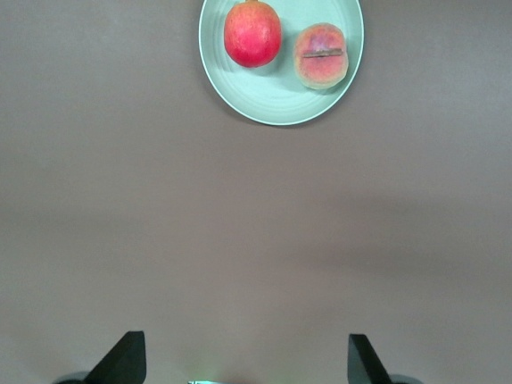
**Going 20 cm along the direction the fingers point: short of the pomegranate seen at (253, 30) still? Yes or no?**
yes

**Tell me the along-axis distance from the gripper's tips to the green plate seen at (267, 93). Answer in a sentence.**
Along the gripper's pointing direction, the green plate seen at (267, 93) lies ahead of the fingertips by 0.372 m.

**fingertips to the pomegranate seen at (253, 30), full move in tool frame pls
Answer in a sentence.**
Using the gripper's own axes, the move from the fingertips to the pomegranate seen at (253, 30) is 0.010 m to the left, 0.257 m up and 0.294 m forward.

